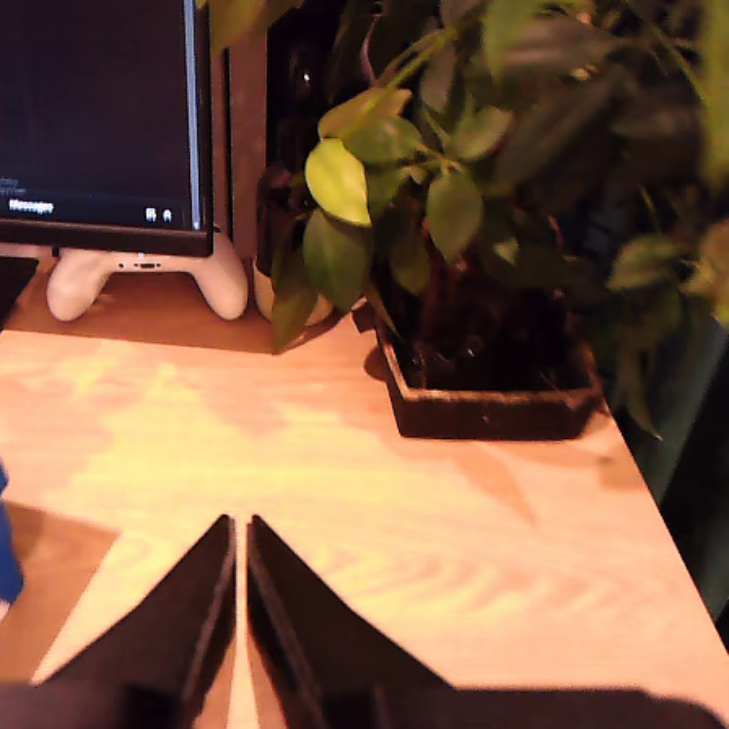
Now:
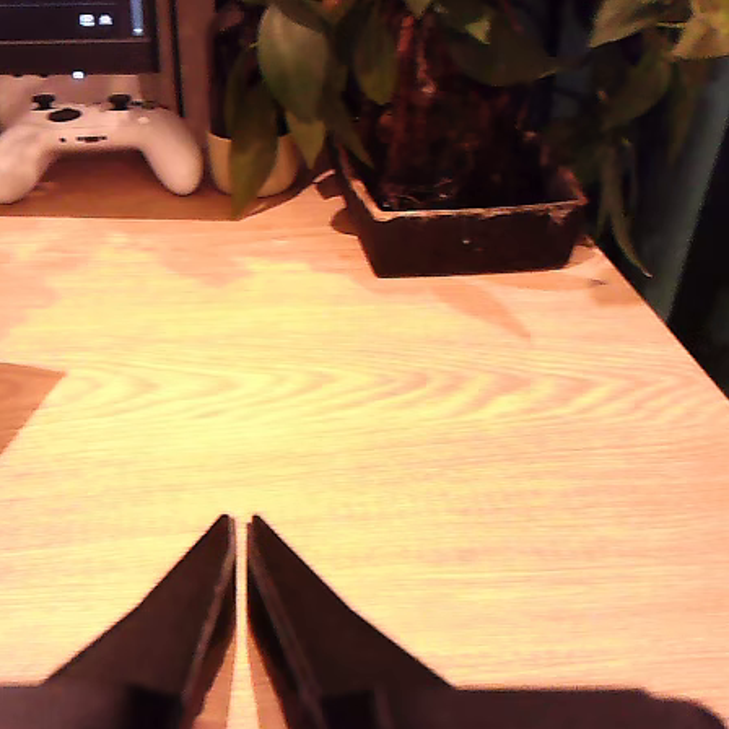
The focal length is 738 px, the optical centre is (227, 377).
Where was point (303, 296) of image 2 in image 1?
[333, 456]
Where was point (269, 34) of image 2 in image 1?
[313, 235]
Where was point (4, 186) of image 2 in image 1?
[67, 308]
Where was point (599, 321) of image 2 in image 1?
[602, 508]
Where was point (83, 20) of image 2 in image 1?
[148, 213]
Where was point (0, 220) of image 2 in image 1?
[63, 340]
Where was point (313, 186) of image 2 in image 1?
[350, 315]
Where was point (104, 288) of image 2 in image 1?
[155, 433]
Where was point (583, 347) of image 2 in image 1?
[583, 539]
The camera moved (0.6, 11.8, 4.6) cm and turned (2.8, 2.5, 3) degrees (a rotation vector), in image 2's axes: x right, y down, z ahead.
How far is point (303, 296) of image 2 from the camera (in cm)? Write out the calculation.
Match in image 1: (333, 456)
Lens distortion: small
With the camera's turn undone = (333, 456) rotated by (-2.8, -2.5, -3) degrees = (306, 487)
Parallax in y = 487 - 296 = 191 px
Pixels from centre = 487 - 377 = 110 px
Depth = (focal length * move down - pixels from centre * move ahead) / parallax = (738 * 11.8 - 110 * 4.6) / 191 = (8708.4 - 506) / 191 = 8202.4 / 191 = 42.9 cm
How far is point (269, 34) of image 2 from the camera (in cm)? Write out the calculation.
Match in image 1: (313, 235)
Lens distortion: small
With the camera's turn undone = (313, 235) rotated by (-2.8, -2.5, -3) degrees = (273, 269)
Parallax in y = 269 - 34 = 235 px
Pixels from centre = 269 - 377 = -108 px
Depth = (focal length * move down - pixels from centre * move ahead) / parallax = (738 * 11.8 - (-108) * 4.6) / 235 = (8708.4 - (-496.8)) / 235 = 9205.2 / 235 = 39.2 cm
